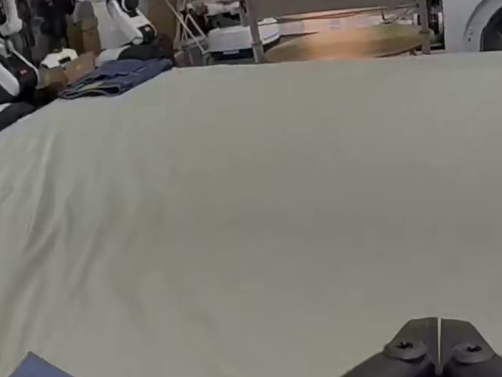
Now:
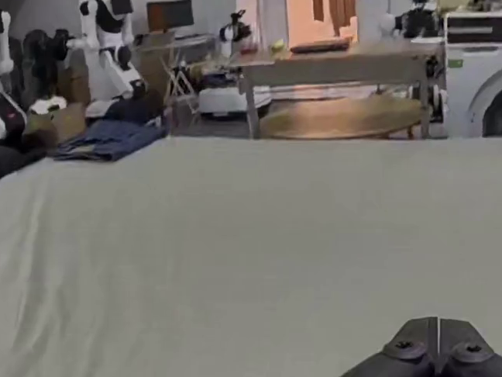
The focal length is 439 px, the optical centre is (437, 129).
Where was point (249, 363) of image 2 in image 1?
[229, 241]
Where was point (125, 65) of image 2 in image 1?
[132, 12]
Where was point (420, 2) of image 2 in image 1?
out of view
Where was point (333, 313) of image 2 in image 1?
[309, 198]
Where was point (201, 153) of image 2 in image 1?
[204, 79]
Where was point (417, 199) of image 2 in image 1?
[401, 104]
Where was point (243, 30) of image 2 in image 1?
out of view
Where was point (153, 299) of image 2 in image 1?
[151, 198]
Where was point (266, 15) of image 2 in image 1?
out of view
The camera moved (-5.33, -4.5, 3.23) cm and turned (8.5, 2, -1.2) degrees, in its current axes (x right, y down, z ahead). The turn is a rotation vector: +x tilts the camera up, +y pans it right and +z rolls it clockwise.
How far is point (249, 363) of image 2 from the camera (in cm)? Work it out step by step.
In image 1: (229, 241)
Lens distortion: too large to triangulate
Estimated depth ≈ 33.2 cm
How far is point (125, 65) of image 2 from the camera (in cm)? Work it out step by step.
In image 1: (132, 12)
Lens distortion: too large to triangulate
Estimated depth ≈ 316.1 cm
